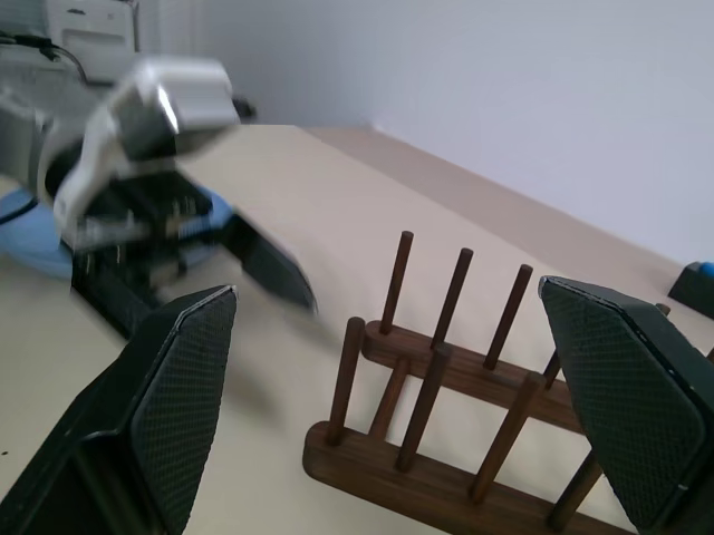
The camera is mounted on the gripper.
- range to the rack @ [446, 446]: 24.9 cm
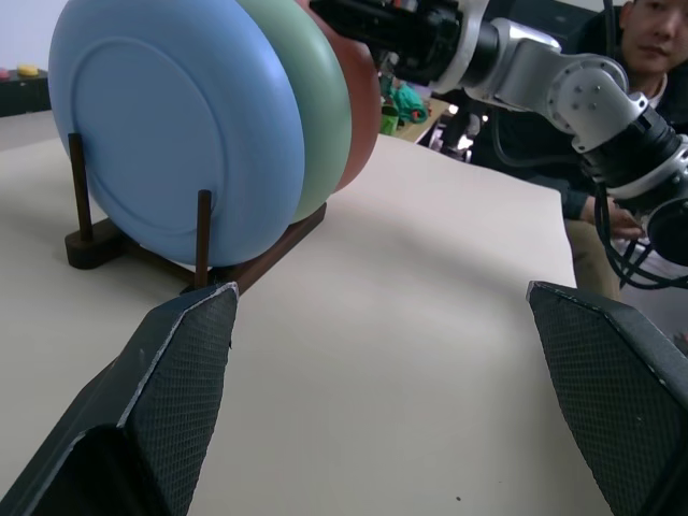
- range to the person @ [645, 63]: 85.9 cm
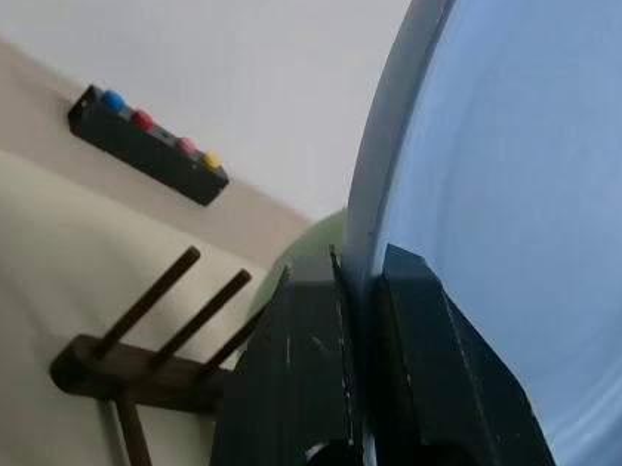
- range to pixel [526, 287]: 15.2 cm
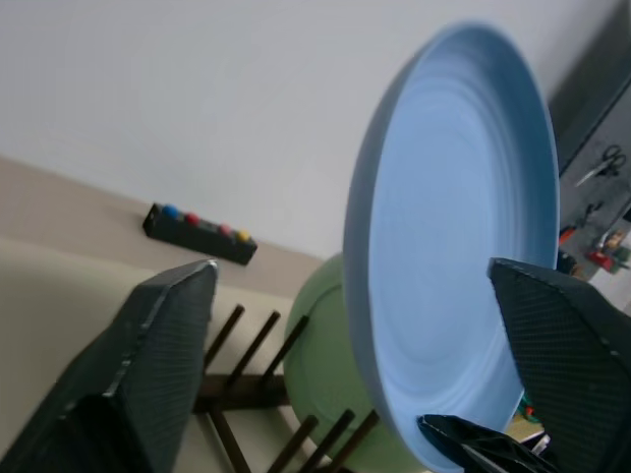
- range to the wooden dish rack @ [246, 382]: 29.6 cm
